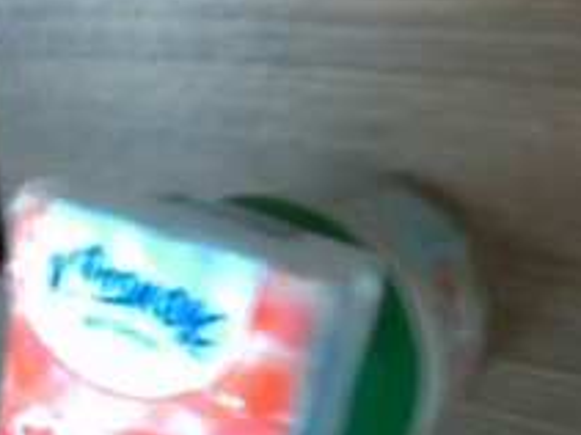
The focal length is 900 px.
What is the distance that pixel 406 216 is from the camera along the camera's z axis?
0.20 metres

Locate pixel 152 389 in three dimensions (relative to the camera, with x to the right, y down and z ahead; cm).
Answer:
(-2.0, 2.5, 12.9)

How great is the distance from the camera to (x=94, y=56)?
256 mm

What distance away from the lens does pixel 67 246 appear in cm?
13.1

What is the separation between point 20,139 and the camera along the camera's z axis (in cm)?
27.1

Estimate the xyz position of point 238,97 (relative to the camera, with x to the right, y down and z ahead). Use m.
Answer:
(-0.015, -0.031, 0.241)

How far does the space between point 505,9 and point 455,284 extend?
0.06 m

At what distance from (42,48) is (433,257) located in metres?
0.14

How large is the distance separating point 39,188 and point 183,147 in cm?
11.5

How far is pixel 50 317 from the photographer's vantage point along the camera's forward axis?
0.13 meters

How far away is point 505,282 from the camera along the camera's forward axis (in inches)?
8.71

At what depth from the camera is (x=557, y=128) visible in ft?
0.70

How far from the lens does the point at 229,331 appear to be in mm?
124

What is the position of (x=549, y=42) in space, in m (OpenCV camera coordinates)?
(0.055, -0.038, 0.211)

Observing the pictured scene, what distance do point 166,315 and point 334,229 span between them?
47 mm

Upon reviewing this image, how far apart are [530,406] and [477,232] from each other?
0.04m

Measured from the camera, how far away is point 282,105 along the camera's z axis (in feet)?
0.78
